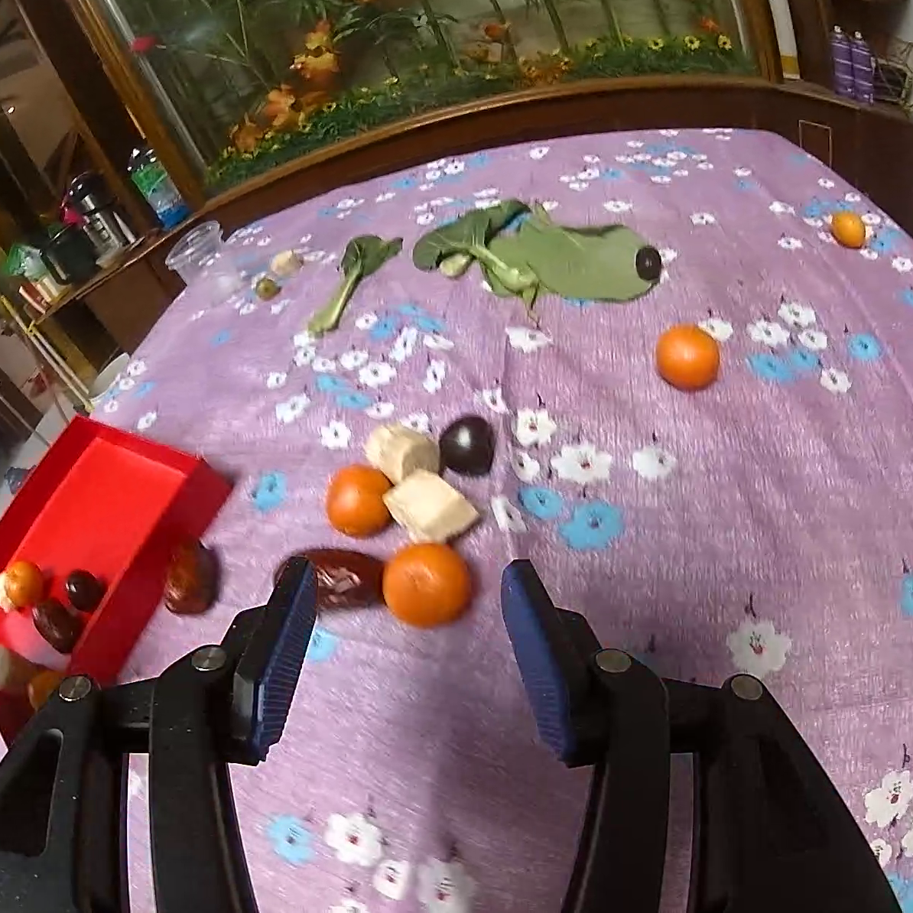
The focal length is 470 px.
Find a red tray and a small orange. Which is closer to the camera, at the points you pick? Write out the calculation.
Red tray: pixel (109, 500), depth ≈ 32.1 cm
Small orange: pixel (356, 511), depth ≈ 20.8 cm
Comparison: 20.8 < 32.1
Closer: small orange
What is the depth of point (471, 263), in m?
0.355
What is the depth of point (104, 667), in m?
0.206
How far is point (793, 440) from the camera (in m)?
0.166
